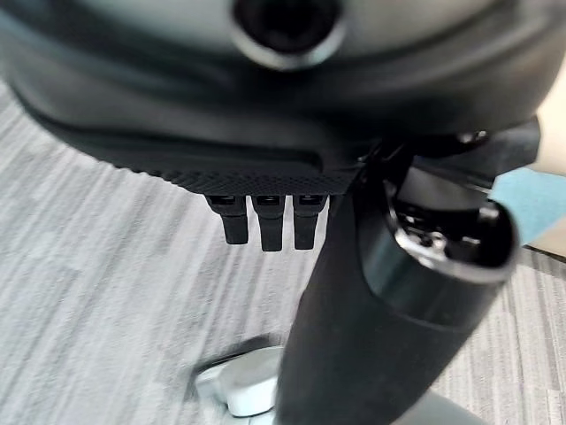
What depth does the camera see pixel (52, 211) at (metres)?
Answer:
The range from the camera to pixel (52, 211) is 0.633 m.
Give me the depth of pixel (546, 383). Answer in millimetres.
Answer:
The depth of pixel (546, 383) is 859 mm.
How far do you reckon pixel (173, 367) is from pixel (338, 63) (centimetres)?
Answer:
From pixel (173, 367) to pixel (338, 63) it is 69.2 cm.
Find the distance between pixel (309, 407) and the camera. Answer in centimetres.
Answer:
The distance from the camera to pixel (309, 407) is 7.4 cm.
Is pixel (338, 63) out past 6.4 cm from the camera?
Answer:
no
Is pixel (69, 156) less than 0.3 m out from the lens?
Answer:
no
